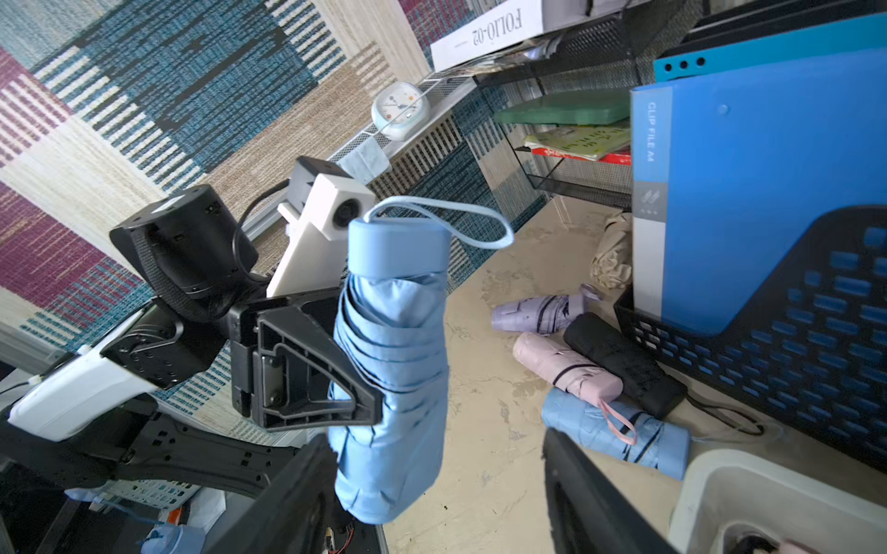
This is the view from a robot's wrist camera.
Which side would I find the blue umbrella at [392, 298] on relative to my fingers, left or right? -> left
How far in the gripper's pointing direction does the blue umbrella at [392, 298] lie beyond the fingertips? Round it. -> About 6 cm.
